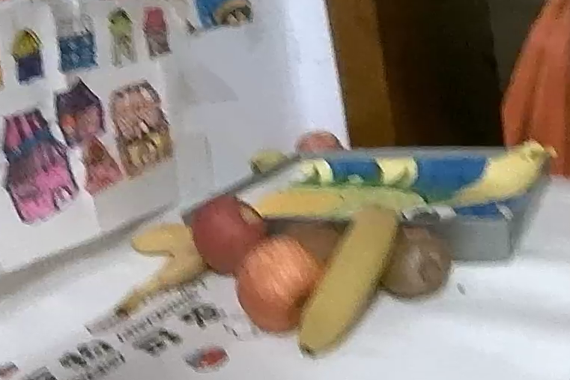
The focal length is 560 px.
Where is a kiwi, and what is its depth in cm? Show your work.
Pixel: (420, 263)
Edge pixels: (408, 298), (431, 231)
Size in pixels = sqrt((431 - 408)**2 + (298 - 231)**2) = 71 px
Actual size ~ 5.3 cm
Depth = focal length * actual size / size in pixels = 560 * 5.3 / 71 = 41.8 cm
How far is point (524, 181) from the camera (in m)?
0.583
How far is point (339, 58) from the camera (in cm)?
78.3
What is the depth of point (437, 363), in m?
0.331
